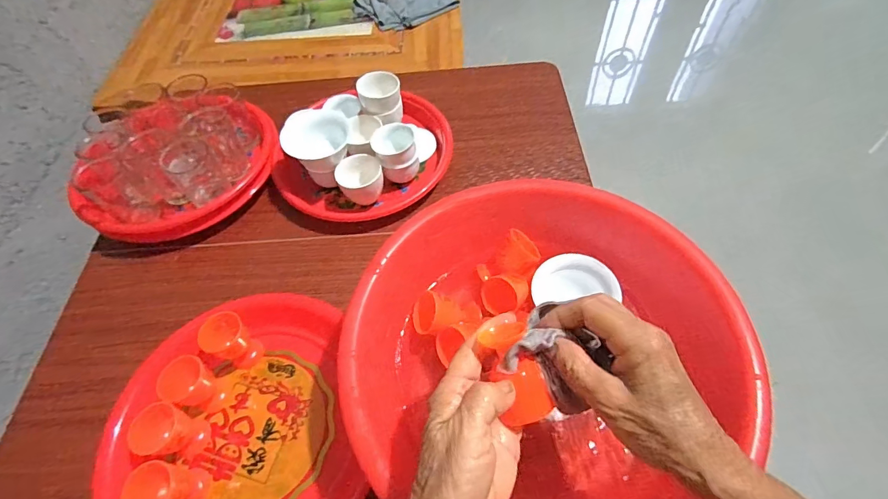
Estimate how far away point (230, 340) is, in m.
0.41
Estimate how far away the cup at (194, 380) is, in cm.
40.7
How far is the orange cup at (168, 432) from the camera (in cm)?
38.5
